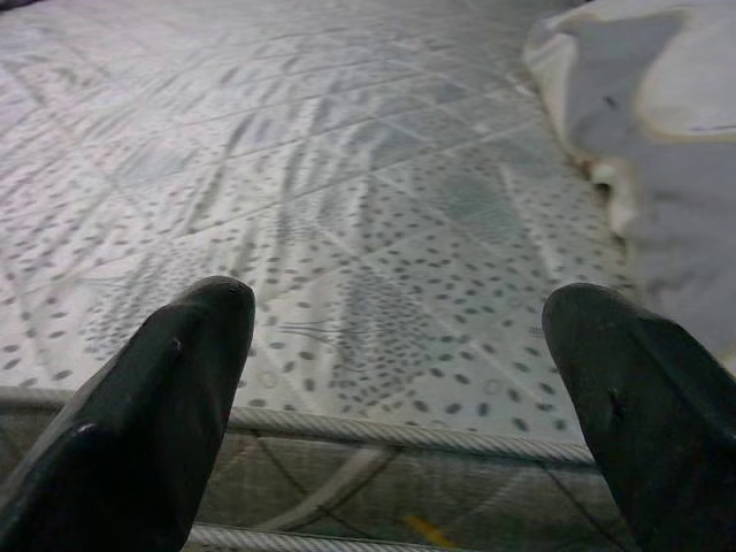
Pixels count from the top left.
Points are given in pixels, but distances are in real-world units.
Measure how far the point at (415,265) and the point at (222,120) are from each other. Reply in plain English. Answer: The distance separating the point at (415,265) and the point at (222,120) is roughly 31.5 centimeters.
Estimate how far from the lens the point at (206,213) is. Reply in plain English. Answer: The point at (206,213) lies at roughly 37.4 centimeters from the camera.
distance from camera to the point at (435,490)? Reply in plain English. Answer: The picture puts the point at (435,490) at a depth of 23.5 centimeters.
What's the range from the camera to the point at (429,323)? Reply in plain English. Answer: Relative to the camera, the point at (429,323) sits at a depth of 29.2 centimeters.
